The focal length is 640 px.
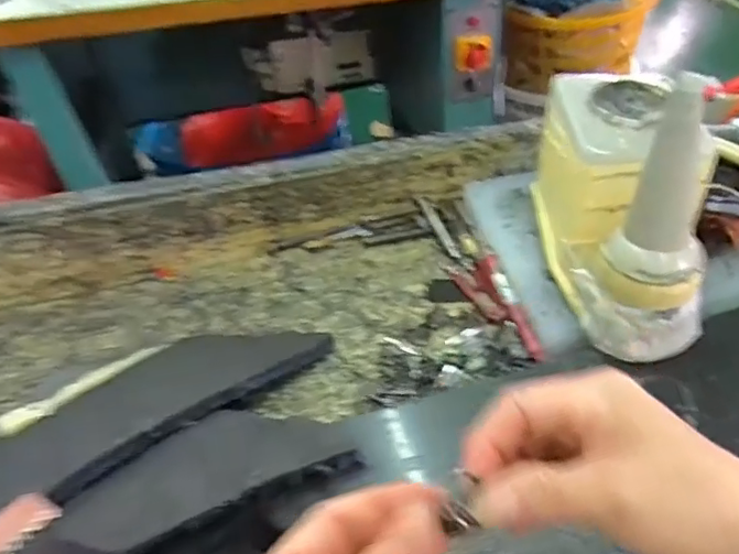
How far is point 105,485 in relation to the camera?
0.380 meters

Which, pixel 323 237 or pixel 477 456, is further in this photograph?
pixel 323 237

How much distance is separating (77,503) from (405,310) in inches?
10.42

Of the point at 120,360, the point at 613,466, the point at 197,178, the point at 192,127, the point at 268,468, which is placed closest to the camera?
the point at 613,466

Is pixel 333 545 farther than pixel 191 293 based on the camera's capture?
No

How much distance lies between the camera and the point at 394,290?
0.552 metres

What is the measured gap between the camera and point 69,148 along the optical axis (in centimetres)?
127.7

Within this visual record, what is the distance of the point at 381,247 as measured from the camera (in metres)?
0.596

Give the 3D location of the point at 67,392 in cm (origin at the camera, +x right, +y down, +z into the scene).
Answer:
(-20.1, 7.9, 47.9)

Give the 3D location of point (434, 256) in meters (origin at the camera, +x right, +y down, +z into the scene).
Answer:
(0.061, -0.019, 0.580)

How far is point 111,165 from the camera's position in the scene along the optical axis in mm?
1893

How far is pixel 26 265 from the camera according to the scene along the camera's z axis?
22.50 inches

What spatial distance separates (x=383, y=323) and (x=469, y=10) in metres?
0.953

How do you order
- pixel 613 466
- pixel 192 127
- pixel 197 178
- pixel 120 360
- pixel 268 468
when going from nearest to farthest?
pixel 613 466, pixel 268 468, pixel 120 360, pixel 197 178, pixel 192 127

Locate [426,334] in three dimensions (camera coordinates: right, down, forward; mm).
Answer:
(48, 47, 517)

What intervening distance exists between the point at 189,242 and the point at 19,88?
0.784 metres

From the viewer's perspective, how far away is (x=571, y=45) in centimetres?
139.7

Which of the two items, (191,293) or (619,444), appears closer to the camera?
(619,444)

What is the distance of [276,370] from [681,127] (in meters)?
0.324

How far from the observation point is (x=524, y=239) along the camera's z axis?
0.554m

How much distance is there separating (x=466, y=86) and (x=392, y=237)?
866 millimetres

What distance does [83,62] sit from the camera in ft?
5.559

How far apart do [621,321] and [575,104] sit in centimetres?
16.9
